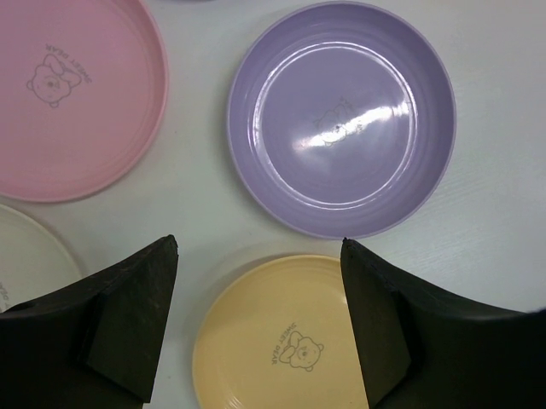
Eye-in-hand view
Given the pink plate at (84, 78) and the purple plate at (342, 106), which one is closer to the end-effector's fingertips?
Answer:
the purple plate
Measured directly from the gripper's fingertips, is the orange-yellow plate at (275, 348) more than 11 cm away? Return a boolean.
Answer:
true
